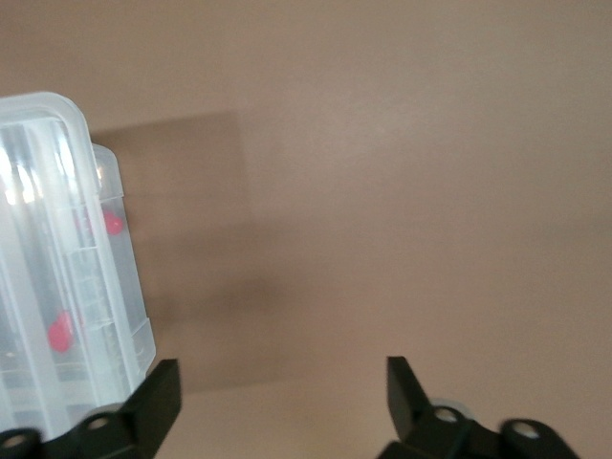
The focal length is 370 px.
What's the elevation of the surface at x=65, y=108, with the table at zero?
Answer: 0.18 m
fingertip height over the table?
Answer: 0.39 m
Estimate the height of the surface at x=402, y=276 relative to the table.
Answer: 0.00 m
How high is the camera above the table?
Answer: 0.54 m
